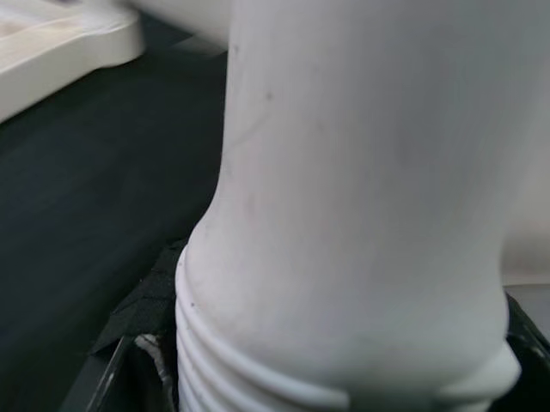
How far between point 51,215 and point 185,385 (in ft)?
0.885

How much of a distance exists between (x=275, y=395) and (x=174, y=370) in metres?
0.020

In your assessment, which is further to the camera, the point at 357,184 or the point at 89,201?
the point at 89,201

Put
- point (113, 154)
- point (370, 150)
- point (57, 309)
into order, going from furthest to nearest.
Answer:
point (113, 154) > point (57, 309) > point (370, 150)

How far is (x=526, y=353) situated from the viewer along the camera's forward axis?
6.2cm

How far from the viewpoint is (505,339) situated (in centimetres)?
6.4

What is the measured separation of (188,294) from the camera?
2.47 inches

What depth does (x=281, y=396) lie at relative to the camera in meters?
0.054

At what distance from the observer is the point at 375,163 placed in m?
0.048

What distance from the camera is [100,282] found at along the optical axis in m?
0.236

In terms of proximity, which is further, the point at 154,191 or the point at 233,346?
the point at 154,191

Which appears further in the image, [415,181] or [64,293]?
[64,293]

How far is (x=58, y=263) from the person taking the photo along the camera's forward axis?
0.809 ft

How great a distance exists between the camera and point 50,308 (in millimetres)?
226

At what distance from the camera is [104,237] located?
26.0 cm

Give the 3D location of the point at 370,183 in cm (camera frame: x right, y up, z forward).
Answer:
(1.3, 0.3, 4.9)

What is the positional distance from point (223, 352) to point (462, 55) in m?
0.055

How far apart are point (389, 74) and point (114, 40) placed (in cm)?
40.2

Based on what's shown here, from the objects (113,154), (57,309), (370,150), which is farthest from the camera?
(113,154)

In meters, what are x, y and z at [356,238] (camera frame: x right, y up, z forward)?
(0.012, -0.005, 0.050)

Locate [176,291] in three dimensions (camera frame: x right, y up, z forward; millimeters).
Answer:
(-19, -16, 67)

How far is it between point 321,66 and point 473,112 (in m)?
0.022

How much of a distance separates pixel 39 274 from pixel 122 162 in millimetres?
111
